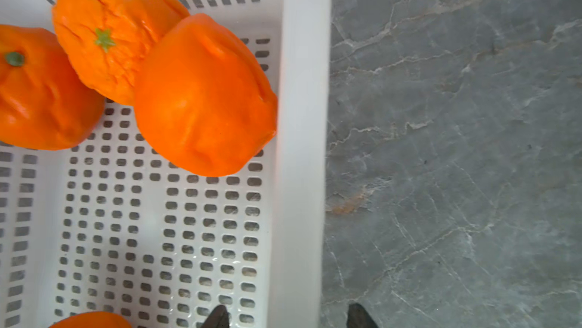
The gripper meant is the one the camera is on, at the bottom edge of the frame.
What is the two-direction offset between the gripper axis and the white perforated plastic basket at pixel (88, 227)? The gripper should go 0.168 m left and 0.042 m down.
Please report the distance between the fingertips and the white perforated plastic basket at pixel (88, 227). Something like 0.201 m.
